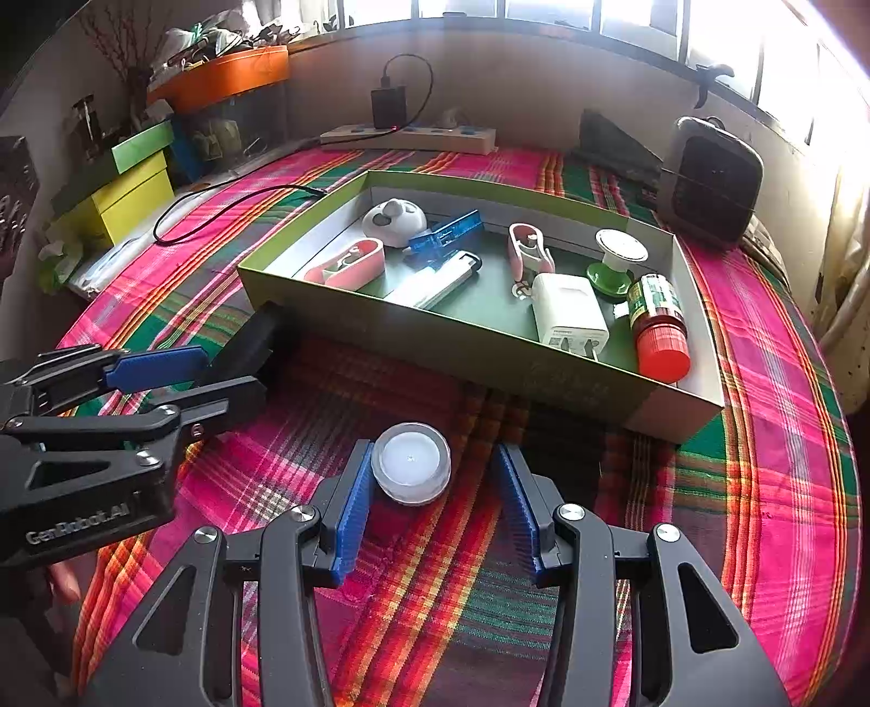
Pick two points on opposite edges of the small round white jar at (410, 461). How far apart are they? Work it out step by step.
Actual size ~ 3.0 cm
Edge pixels: (408, 422), (414, 506)
Size in the image = sqrt((414 - 408)**2 + (506 - 422)**2) = 84 px
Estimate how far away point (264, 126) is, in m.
0.441
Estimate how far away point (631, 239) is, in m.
0.170
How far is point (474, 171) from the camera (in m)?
0.319
